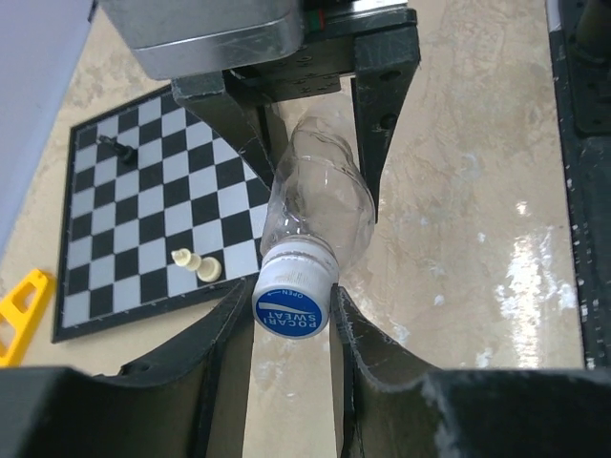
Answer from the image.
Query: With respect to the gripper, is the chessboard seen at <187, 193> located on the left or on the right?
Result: Left, judging by the image.
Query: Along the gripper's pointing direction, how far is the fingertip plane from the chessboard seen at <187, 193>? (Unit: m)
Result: I'd say 0.244 m.
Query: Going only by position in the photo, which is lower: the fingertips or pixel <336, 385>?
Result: In the photo, pixel <336, 385> appears lower than the fingertips.
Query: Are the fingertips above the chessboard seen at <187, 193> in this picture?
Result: No.
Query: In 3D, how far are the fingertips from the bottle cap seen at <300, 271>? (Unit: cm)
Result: Roughly 1.5 cm.
